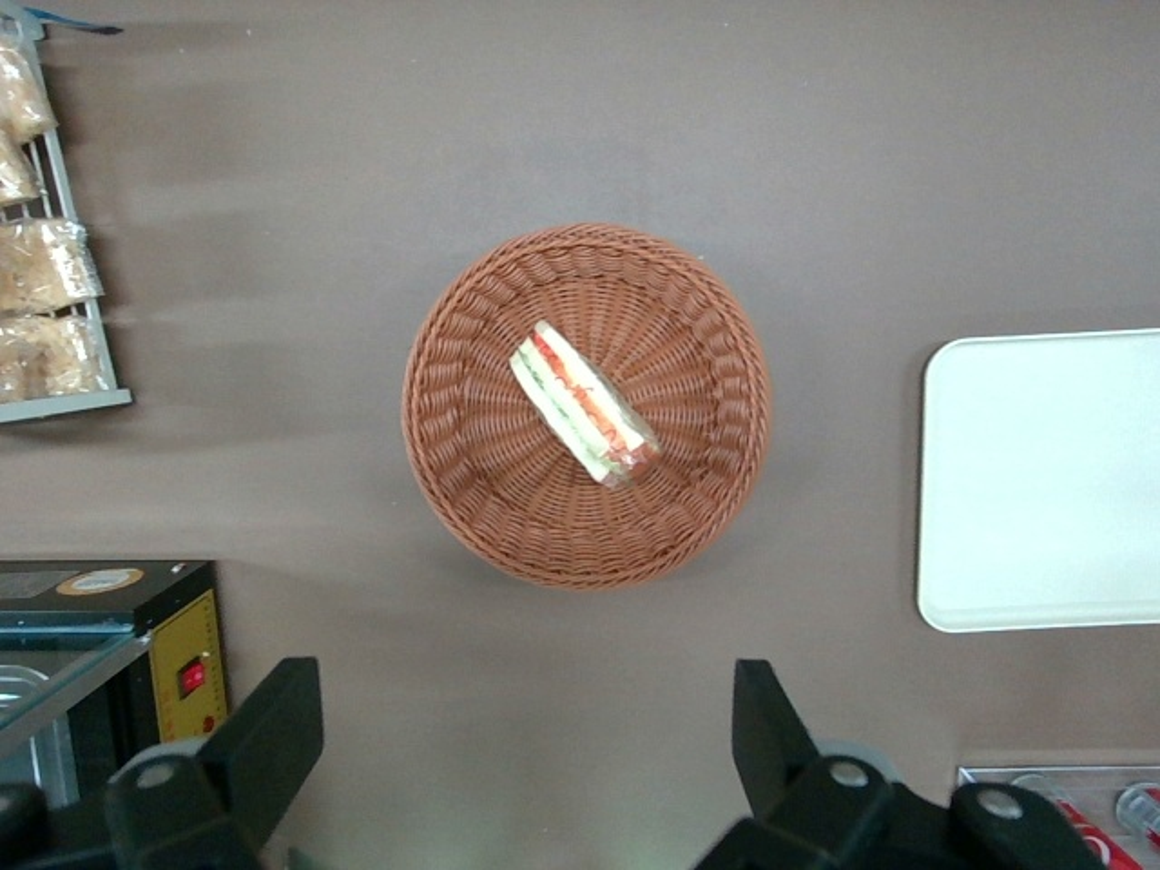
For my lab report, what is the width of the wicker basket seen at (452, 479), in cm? 29.1 centimeters
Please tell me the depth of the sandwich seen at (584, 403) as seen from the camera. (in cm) 51.2 centimeters
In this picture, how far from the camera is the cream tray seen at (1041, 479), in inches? 24.3 inches
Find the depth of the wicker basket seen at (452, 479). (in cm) 59.1 centimeters
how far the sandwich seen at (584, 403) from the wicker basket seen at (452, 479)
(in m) 0.149 meters
